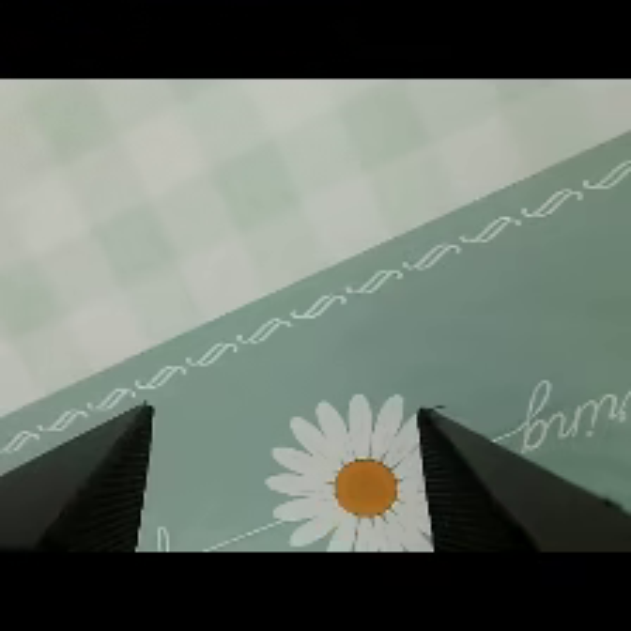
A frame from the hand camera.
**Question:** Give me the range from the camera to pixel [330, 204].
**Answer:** approx. 382 mm

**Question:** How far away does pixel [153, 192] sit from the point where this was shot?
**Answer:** approx. 389 mm

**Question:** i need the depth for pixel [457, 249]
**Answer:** approx. 382 mm

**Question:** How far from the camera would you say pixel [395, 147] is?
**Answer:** approx. 374 mm

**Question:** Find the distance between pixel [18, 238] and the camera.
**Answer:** approx. 399 mm

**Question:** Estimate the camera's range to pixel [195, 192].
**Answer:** approx. 387 mm

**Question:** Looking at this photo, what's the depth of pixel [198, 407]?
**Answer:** approx. 412 mm

